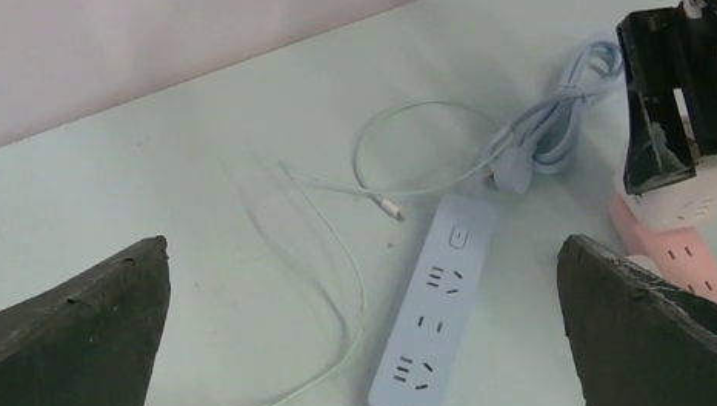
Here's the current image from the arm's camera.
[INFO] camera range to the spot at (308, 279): 19.2 in.
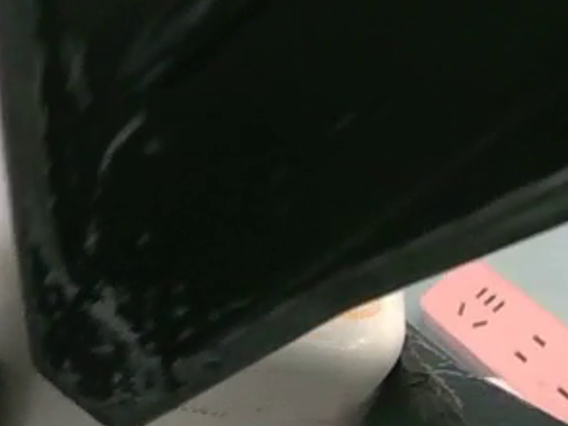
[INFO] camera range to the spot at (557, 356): 17.3 in.
